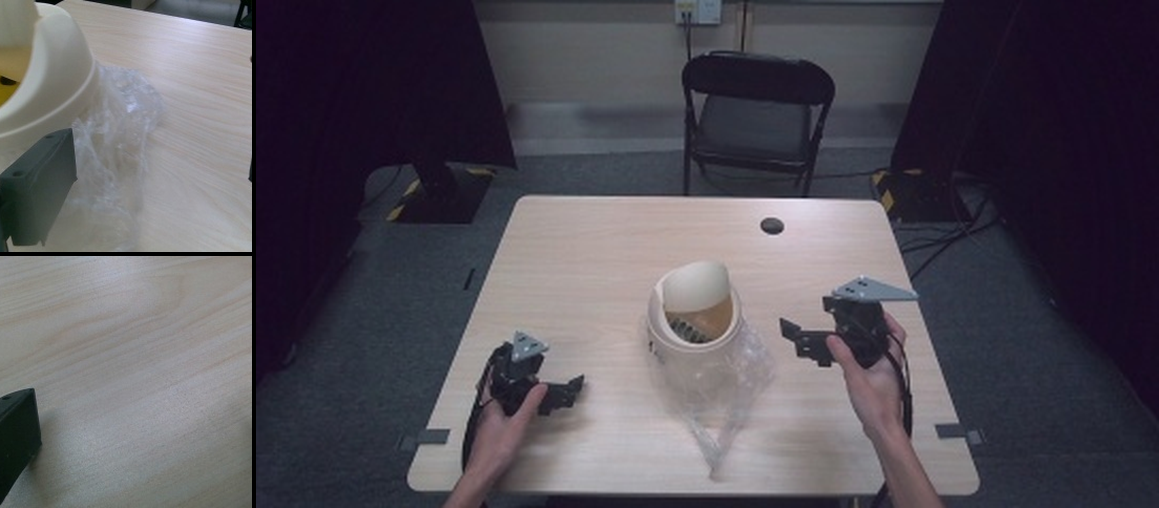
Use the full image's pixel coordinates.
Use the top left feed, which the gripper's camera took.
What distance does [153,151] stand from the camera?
0.277 m

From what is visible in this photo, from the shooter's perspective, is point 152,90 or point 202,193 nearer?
point 202,193

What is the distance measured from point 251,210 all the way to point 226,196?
0.026m

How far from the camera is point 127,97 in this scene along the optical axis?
26.8cm

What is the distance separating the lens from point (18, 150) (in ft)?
0.484

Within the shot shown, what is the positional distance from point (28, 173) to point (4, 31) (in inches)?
3.98

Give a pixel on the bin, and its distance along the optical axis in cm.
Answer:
(50, 88), 14.5 cm

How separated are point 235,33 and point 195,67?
0.438ft

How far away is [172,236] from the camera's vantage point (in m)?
0.213

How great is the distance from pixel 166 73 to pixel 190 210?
22.5 centimetres

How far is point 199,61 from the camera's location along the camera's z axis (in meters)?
0.379

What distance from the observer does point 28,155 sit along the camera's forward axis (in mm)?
77

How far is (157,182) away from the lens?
9.88 inches

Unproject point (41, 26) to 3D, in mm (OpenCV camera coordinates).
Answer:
(-51, -60, 141)

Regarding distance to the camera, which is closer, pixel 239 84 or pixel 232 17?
pixel 239 84

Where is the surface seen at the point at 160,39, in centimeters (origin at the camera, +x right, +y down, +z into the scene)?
(6.8, -17.0, 44.3)

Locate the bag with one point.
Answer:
(113, 147)

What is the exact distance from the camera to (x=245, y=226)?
207mm
